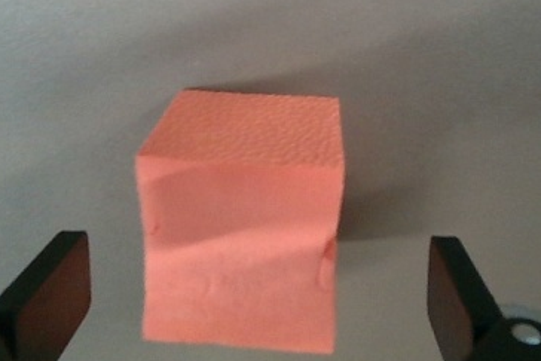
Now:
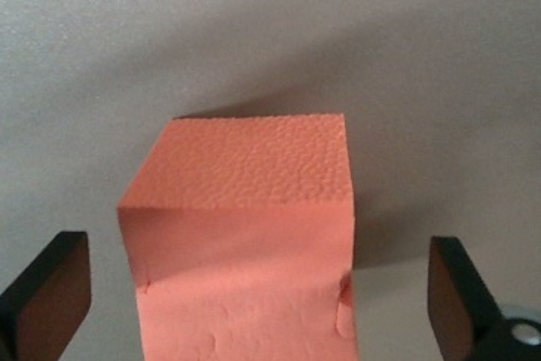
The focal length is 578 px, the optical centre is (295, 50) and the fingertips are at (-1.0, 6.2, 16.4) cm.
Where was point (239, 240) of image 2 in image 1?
[240, 195]
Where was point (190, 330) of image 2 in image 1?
[190, 272]
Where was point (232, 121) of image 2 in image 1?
[238, 95]
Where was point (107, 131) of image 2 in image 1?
[122, 95]
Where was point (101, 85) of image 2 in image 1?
[121, 53]
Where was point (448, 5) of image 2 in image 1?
[440, 9]
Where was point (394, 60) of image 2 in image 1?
[388, 54]
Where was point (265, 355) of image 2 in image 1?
[253, 300]
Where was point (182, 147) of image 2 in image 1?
[192, 113]
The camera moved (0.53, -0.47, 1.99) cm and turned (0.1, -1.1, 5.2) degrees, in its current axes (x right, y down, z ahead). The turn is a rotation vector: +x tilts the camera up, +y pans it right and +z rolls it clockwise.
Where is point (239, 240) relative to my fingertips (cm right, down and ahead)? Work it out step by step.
Same point in image 1: (240, 195)
Lens distortion: small
Without the rotation = (240, 195) rotated by (-0.1, 1.1, -5.2) degrees = (265, 200)
Parallax in y = 200 - 240 = -40 px
Pixels from centre = 200 - 50 = 150 px
Depth = (focal length · move down - pixels from centre · move ahead) / parallax = (578 · (-0.47) - 150 · 1.99) / (-40) = (-271.66 - 298.5) / (-40) = -570.16 / (-40) = 14.3 cm
Right of the camera = (x - centre x) · depth / focal length = (239 - 295) · 14.3 / 578 = -1.4 cm
Down from the camera = (y - centre y) · depth / focal length = (240 - 50) · 14.3 / 578 = 4.7 cm
Offset = (right, down, depth) - fingertips = (-1.4, 4.7, 14.3) - (-1.0, 6.2, 16.4) = (-0.4, -1.5, -2.1) cm
Would closing now pinch that exact spot? maybe
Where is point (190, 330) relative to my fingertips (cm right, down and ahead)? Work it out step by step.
Same point in image 1: (190, 272)
Lens distortion: small
Without the rotation = (190, 272) rotated by (-0.1, 1.1, -5.2) degrees = (222, 281)
Parallax in y = 281 - 330 = -49 px
Pixels from centre = 281 - 50 = 231 px
Depth = (focal length · move down - pixels from centre · move ahead) / parallax = (578 · (-0.47) - 231 · 1.99) / (-49) = (-271.66 - 459.69) / (-49) = -731.35 / (-49) = 14.9 cm
Right of the camera = (x - centre x) · depth / focal length = (190 - 295) · 14.9 / 578 = -2.7 cm
Down from the camera = (y - centre y) · depth / focal length = (330 - 50) · 14.9 / 578 = 7.2 cm
Offset = (right, down, depth) - fingertips = (-2.7, 7.2, 14.9) - (-1.0, 6.2, 16.4) = (-1.7, 1.0, -1.5) cm
Would closing now pinch that exact spot? yes
